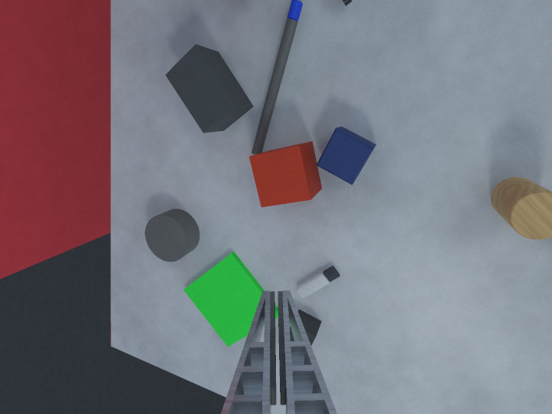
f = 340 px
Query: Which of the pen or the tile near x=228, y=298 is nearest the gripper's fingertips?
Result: The pen
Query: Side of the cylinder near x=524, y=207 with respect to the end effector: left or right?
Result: Right
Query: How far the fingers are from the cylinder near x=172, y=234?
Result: 10.4 in
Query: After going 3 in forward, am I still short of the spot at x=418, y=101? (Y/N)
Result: Y
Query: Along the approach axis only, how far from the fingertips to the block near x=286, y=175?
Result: 6.6 in
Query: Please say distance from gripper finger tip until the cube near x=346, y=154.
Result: 7.0 in
